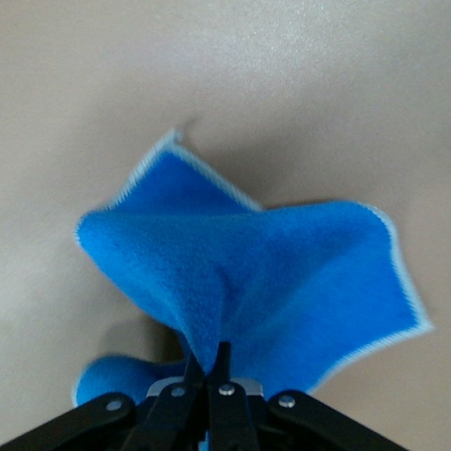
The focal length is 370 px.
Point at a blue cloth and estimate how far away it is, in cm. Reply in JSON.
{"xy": [305, 286], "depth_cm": 20.2}
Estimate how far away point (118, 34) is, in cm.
18.3
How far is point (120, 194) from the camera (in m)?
0.209
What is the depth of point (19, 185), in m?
0.208
